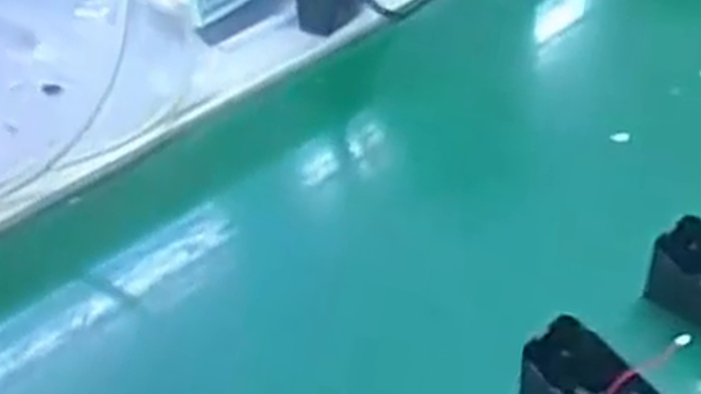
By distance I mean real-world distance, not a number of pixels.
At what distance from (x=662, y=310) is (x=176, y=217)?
0.328 meters

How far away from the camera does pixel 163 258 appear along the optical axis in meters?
0.738

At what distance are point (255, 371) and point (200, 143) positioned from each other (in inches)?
7.55

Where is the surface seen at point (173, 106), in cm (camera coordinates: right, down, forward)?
(-11.9, -6.1, 70.4)

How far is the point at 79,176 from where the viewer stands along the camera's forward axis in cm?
66.5

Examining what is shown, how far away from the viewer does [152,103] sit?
2.267 ft

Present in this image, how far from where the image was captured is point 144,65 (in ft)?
2.333

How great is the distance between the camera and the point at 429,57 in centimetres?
85.7

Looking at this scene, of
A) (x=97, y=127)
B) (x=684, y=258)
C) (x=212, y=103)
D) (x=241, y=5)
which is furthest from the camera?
(x=241, y=5)

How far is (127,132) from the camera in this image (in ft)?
2.230

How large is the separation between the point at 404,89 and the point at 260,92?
13.5 cm

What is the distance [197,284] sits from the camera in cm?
76.5

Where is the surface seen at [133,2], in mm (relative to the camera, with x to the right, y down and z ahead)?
(-163, -146, 787)

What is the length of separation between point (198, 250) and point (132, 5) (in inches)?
7.54

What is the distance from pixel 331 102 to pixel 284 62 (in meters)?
0.048

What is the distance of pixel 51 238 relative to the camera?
0.663 m

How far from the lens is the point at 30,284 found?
2.158 ft

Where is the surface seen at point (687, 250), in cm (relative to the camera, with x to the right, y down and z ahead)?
(18.3, 3.0, 59.8)

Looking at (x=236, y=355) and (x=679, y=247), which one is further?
(x=236, y=355)

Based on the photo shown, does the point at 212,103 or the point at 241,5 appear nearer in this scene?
the point at 212,103

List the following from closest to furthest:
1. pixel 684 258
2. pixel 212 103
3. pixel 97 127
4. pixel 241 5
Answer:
pixel 684 258 → pixel 97 127 → pixel 212 103 → pixel 241 5

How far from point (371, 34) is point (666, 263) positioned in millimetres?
327

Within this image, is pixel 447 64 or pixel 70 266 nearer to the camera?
pixel 70 266
